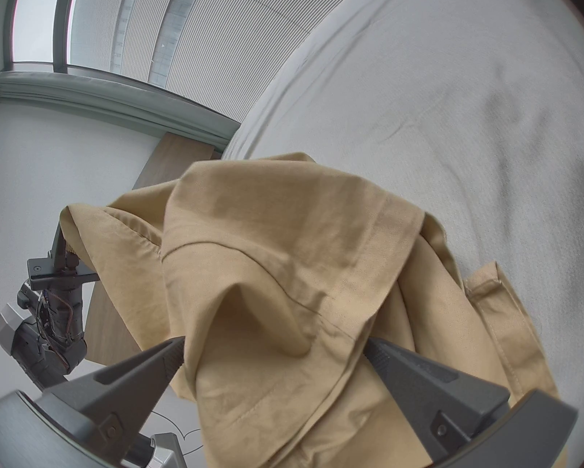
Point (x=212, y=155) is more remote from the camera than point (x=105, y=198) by 0.514 meters.
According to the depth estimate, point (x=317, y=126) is 0.291 meters from the camera.
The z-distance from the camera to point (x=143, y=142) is 1.051 meters.
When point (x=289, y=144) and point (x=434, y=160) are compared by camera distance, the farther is point (x=289, y=144).
